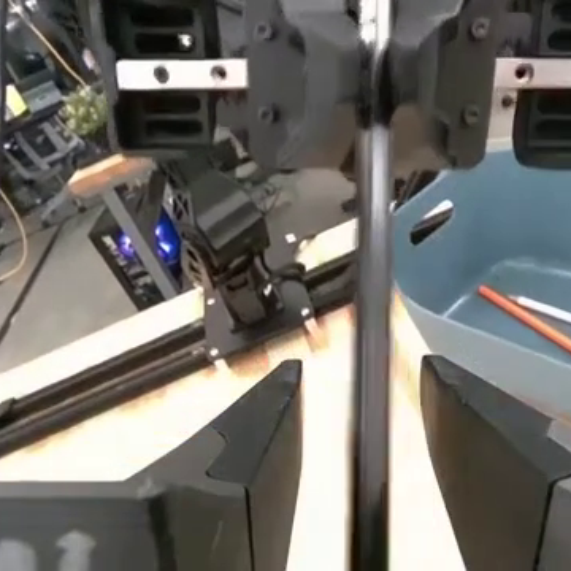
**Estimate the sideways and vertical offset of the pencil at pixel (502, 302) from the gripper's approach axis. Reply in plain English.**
The sideways and vertical offset from the gripper's axis to the pencil at pixel (502, 302) is 16.6 centimetres to the right and 11.8 centimetres down.

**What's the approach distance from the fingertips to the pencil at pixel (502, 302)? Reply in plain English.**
For the fingertips to be even with the pencil at pixel (502, 302), the arm must advance 34.9 centimetres.

